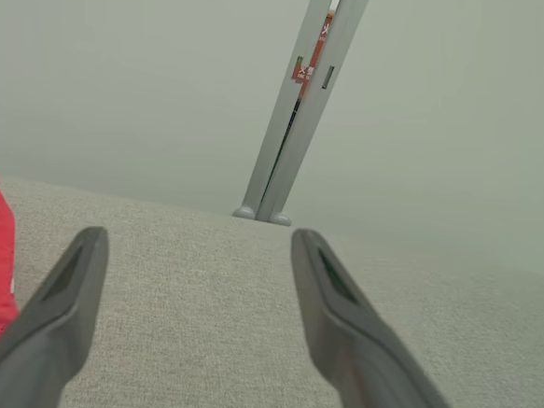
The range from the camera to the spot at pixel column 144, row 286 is 12.5in.
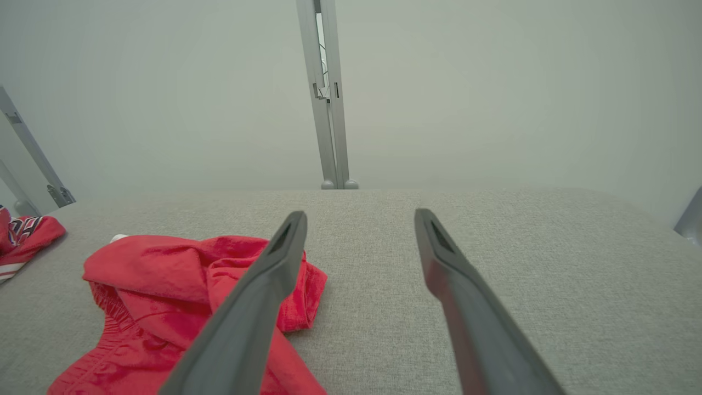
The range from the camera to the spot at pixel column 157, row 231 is 14.9in.
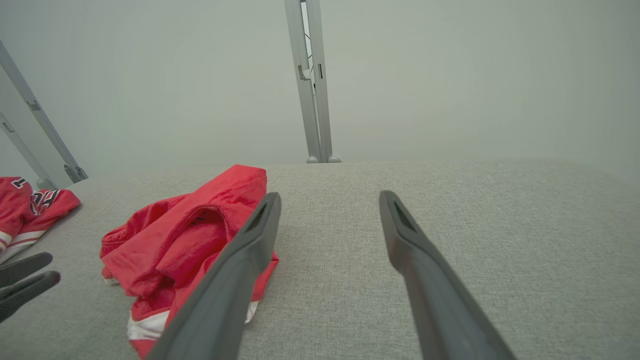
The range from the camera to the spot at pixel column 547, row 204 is 11.7in.
